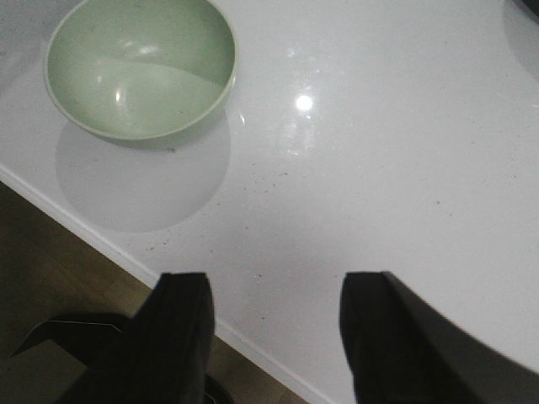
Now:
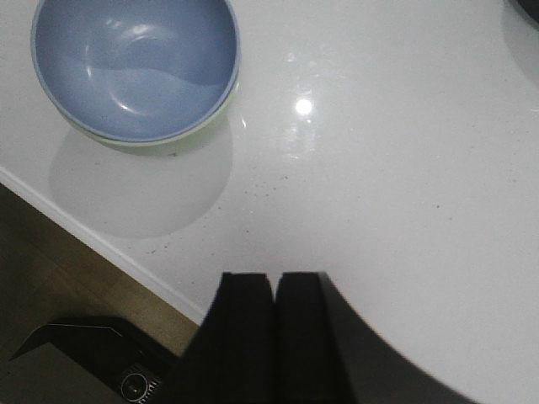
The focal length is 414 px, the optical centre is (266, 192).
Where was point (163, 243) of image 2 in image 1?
[162, 240]
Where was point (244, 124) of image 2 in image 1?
[243, 120]
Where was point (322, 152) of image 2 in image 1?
[322, 148]
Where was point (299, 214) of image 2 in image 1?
[298, 210]
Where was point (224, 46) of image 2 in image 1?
[223, 42]
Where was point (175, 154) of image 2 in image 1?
[174, 150]
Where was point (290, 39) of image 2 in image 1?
[289, 35]
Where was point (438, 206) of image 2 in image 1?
[438, 202]
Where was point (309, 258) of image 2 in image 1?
[309, 255]
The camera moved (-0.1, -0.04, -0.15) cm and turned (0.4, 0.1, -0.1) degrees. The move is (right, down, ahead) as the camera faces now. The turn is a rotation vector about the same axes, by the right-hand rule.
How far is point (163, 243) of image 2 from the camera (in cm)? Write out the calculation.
In image 1: (162, 240)
Lens distortion: small
Corrected for the turn = (162, 240) rotated by (-0.4, -0.1, 0.1) degrees = (161, 243)
Shift in x = 161 − 163 = -2 px, too small to triangulate
Estimated depth ≈ 30.6 cm
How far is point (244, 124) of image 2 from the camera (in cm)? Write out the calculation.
In image 1: (243, 120)
Lens distortion: small
Corrected for the turn = (243, 120) rotated by (-0.4, -0.1, 0.1) degrees = (242, 123)
Shift in x = 242 − 244 = -2 px, too small to triangulate
Estimated depth ≈ 34.4 cm
